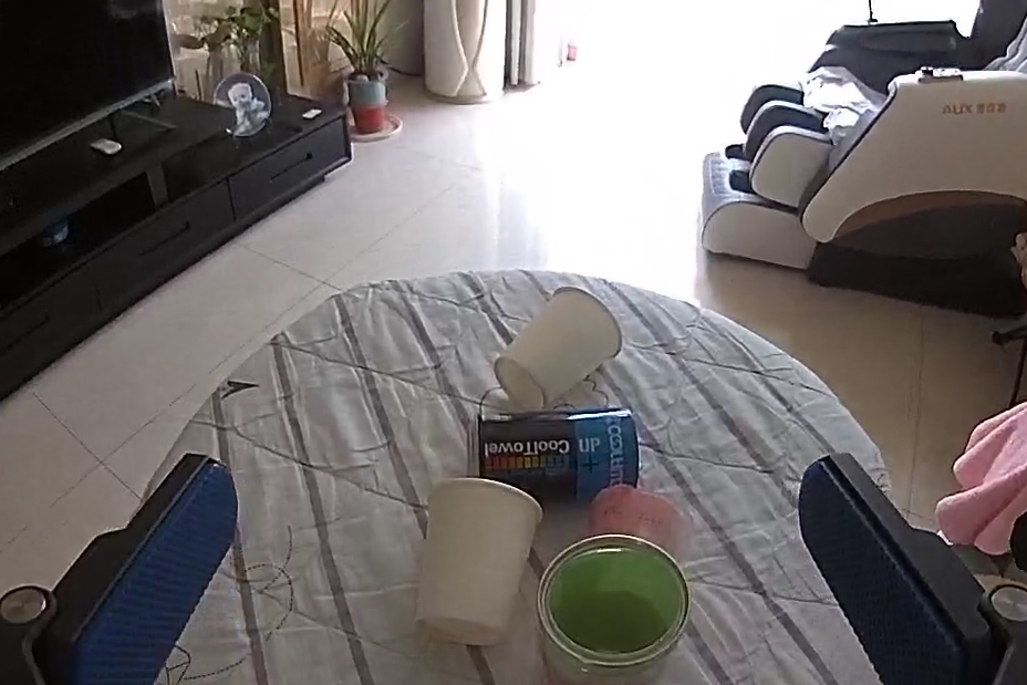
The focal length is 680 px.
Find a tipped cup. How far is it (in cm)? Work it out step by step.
Pixel: (558, 344)
Opposite edges: (508, 402), (605, 305)
Span in pixels = √((605 − 508)² + (402 − 305)²) = 137 px
Physical span ≈ 10.8 cm
Depth = focal length × physical span ÷ span in pixels = 680 × 10.8 ÷ 137 = 53.6 cm
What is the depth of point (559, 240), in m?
2.02
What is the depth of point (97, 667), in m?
0.06
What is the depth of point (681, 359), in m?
0.58
